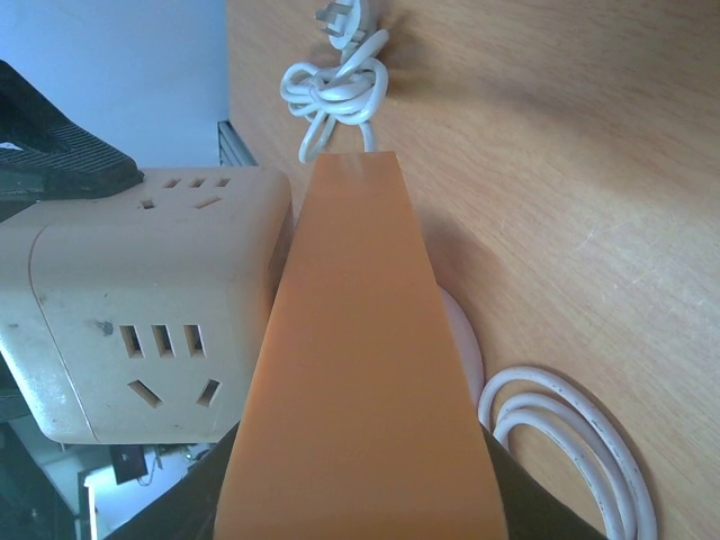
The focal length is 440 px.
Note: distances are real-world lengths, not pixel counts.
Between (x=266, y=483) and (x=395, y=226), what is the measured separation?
0.277 feet

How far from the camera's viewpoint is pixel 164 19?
0.634 meters

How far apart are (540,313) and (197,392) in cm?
17.6

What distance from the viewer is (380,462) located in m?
0.061

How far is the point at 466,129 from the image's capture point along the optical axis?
0.243 meters

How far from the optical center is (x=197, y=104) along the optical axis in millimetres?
736

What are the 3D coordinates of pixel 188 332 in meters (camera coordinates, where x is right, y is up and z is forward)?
(-0.038, -0.015, 0.099)

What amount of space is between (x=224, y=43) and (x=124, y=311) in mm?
713

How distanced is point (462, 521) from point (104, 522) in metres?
3.898

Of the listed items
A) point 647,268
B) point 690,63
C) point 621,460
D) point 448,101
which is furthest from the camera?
point 448,101

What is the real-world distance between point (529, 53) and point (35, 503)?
4.016 meters

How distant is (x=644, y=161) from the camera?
163 millimetres

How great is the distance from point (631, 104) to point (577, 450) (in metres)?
0.148

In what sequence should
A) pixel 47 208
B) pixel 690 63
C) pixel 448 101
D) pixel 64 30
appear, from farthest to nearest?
pixel 64 30 → pixel 448 101 → pixel 690 63 → pixel 47 208

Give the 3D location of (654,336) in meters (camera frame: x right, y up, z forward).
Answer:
(0.118, -0.028, 0.173)

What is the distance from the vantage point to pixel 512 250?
9.11 inches

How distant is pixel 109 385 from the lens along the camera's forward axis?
0.344 ft

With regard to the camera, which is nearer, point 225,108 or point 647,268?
point 647,268

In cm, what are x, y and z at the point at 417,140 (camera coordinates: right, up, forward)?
(3.9, 8.1, 28.4)

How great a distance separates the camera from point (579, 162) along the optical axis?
186 millimetres

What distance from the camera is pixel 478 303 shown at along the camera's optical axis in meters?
0.263

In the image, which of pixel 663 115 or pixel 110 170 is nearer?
pixel 110 170
